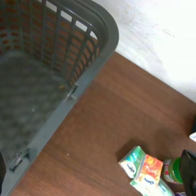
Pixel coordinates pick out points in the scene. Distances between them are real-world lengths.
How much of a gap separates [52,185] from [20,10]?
41.8 cm

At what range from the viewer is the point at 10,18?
0.405m

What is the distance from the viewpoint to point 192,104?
0.646 meters

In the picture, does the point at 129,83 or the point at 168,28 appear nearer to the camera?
the point at 168,28

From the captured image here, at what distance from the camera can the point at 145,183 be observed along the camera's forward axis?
0.440 metres

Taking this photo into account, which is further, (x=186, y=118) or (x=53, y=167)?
(x=186, y=118)

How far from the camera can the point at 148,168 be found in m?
0.458

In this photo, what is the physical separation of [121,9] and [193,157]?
0.513 metres

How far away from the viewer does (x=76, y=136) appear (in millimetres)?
494

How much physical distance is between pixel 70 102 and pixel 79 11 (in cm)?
17.6

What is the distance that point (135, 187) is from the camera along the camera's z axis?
46.8cm

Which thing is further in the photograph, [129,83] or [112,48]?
[129,83]

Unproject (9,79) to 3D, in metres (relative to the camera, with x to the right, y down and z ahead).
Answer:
(-0.240, -0.049, 0.471)

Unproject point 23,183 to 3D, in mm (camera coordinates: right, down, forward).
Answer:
(-180, 206, 417)

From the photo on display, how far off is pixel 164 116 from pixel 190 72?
0.163 metres

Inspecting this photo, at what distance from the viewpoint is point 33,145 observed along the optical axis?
202mm

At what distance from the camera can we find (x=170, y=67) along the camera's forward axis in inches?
23.02
